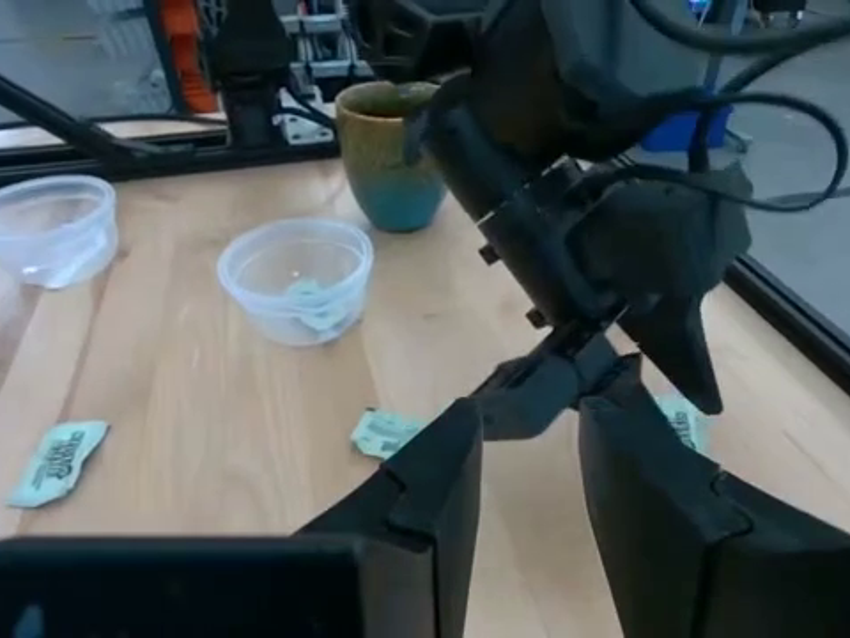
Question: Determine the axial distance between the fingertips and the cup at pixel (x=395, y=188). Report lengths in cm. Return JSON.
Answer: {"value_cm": 39.2}

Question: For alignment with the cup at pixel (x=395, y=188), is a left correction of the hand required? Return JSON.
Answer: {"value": true}

